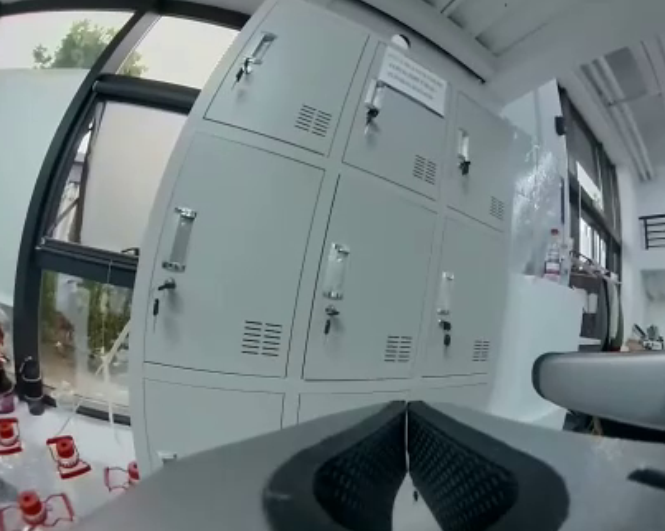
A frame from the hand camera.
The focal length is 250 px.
[request] Quick one: depth of the spot at pixel (249, 272)? No need to be exact. Reply in plain English.
[reply] It's roughly 46 centimeters from the lens.
[request] By how much does the camera's distance to the spot at pixel (334, 119) exceed its distance to the spot at pixel (476, 474)? No need to be exact. Reply in plain English.
[reply] 47 centimeters behind.
[request] the depth at the spot at pixel (306, 177)? No need to be exact. Reply in plain English.
[reply] It's about 50 centimeters away.
[request] Camera-to-spot at pixel (613, 414) range? No need to be exact. Reply in plain English.
[reply] Approximately 4 centimeters.
[request] distance from camera to the spot at pixel (380, 243)? No need to be exact. Reply in plain English.
[reply] Looks like 53 centimeters.
[request] Please estimate how far the spot at pixel (576, 185) lies from the spot at pixel (249, 272). No need to be exact. Reply in plain English.
[reply] That's roughly 373 centimeters.
[request] How far from the camera would you say the spot at pixel (576, 185) is? No need to be exact. Reply in plain English.
[reply] It's roughly 212 centimeters from the lens.
